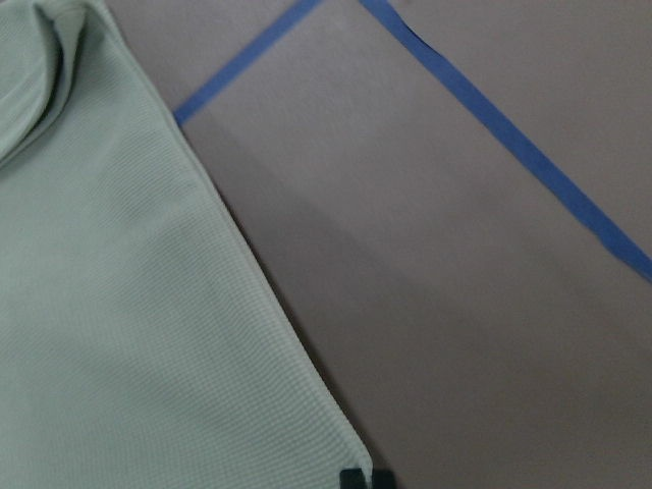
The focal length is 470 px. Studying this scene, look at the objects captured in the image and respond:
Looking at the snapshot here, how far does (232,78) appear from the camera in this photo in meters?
0.249

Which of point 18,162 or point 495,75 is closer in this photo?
point 495,75

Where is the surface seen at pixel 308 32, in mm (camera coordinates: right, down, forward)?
(-10, -109, 243)

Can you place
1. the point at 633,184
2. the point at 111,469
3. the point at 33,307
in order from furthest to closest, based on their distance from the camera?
the point at 33,307, the point at 111,469, the point at 633,184

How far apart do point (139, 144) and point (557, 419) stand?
239mm

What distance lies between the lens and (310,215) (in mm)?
230

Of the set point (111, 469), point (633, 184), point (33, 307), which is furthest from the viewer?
point (33, 307)

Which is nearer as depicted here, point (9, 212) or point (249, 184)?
point (249, 184)

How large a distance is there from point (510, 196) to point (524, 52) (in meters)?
0.069

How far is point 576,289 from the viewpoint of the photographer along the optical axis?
200mm

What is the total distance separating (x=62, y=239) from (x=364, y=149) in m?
0.169

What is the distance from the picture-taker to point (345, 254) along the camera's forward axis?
0.223m

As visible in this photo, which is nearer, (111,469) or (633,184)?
(633,184)

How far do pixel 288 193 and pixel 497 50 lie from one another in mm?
120

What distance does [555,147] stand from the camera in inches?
8.27

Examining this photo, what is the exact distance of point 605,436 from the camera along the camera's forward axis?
18.9 centimetres

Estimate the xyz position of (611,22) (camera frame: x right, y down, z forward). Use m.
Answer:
(0.129, -0.100, 0.213)

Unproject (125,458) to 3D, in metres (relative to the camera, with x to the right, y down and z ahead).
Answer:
(-0.097, 0.104, 0.226)

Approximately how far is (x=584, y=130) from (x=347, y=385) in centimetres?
15.5

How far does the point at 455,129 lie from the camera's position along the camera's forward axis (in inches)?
8.69

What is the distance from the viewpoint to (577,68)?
8.39 inches

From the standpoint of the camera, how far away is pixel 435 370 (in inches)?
8.17

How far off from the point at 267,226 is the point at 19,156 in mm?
154
